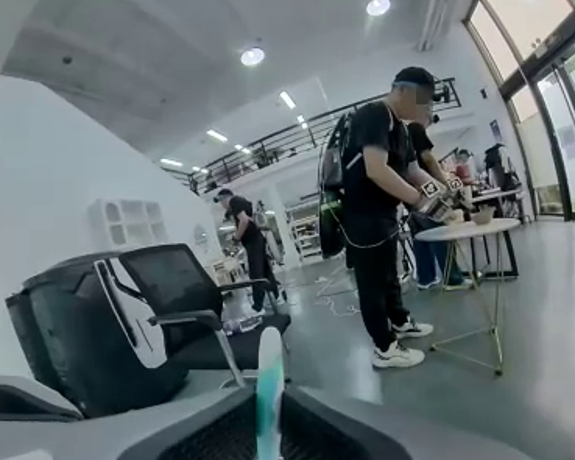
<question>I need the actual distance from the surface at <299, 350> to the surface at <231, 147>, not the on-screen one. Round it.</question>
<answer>about 6.91 m</answer>
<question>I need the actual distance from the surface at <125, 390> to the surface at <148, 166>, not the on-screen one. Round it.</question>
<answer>about 3.48 m</answer>
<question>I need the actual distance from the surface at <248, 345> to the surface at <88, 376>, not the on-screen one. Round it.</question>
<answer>about 0.96 m</answer>
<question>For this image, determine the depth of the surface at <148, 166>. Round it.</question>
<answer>about 3.52 m</answer>
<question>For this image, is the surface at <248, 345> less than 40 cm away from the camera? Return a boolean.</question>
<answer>false</answer>
